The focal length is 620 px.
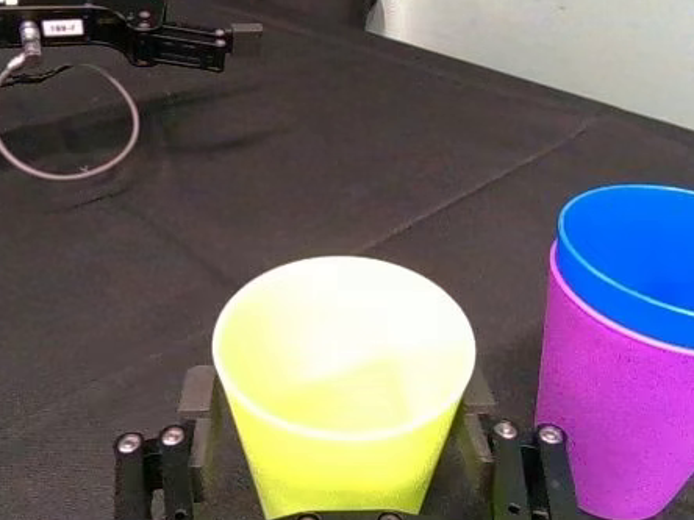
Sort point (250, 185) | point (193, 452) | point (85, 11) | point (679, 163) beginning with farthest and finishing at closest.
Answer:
point (679, 163) > point (250, 185) > point (85, 11) > point (193, 452)

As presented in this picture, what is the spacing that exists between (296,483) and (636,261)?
12.8 cm

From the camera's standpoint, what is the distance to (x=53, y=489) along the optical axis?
0.21 metres

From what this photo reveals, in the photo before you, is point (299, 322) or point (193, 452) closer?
point (193, 452)

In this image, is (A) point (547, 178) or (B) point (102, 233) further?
(A) point (547, 178)

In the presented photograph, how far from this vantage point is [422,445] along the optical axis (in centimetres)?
15.3

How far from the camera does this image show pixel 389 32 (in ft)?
3.31

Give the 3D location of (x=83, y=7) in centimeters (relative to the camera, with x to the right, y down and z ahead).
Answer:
(-14.4, -13.8, 31.7)

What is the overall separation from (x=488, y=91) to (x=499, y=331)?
290mm

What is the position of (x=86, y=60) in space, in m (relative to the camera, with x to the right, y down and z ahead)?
(-0.252, -0.194, 0.566)

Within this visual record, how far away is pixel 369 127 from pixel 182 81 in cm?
18.6

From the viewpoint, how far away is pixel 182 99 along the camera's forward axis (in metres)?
0.49

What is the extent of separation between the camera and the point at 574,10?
0.76 metres

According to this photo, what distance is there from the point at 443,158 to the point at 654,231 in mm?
223

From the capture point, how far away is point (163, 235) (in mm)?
332

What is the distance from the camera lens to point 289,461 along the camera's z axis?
0.15m

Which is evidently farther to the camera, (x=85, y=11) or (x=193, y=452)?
(x=85, y=11)

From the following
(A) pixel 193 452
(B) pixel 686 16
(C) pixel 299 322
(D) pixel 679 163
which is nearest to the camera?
(A) pixel 193 452

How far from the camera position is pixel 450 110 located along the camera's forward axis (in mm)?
478

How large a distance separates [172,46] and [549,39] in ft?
2.00

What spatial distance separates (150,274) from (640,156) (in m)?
0.32

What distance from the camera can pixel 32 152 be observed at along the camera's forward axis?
0.41 m

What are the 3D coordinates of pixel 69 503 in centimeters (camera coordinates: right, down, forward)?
(-9.3, 8.2, 20.2)
